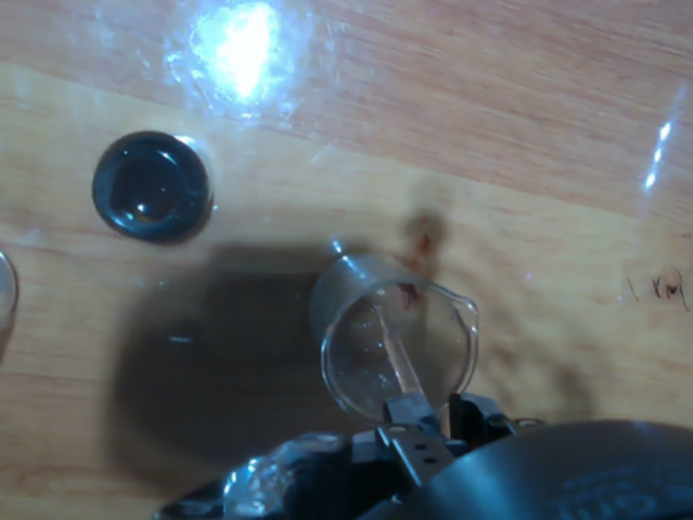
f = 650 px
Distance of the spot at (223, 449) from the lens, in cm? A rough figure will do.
43
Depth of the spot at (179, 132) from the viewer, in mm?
389
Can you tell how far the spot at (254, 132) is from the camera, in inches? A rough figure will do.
16
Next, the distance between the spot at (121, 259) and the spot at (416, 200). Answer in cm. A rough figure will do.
19
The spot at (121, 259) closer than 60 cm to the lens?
Yes
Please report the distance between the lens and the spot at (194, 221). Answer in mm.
322
